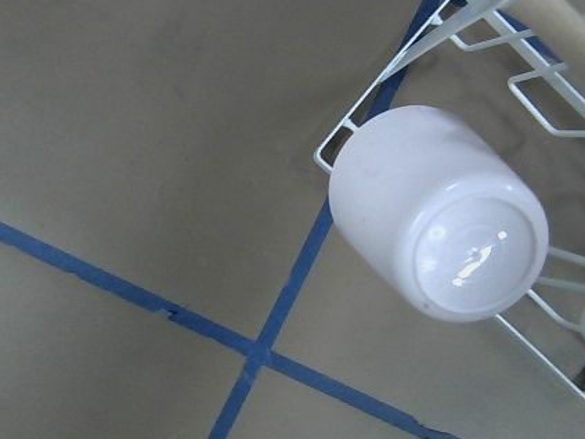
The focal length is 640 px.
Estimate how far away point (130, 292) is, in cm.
36.3
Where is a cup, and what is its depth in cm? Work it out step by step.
Position in the image: (446, 222)
Edges: (379, 273), (496, 156)
Apparent size = √((496 − 379)² + (273 − 156)²) = 165 px
True size ≈ 6.0 cm
Depth = focal length × true size ÷ apparent size = 640 × 6.0 ÷ 165 = 23.3 cm
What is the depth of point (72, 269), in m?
0.36
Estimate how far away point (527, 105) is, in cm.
37.6
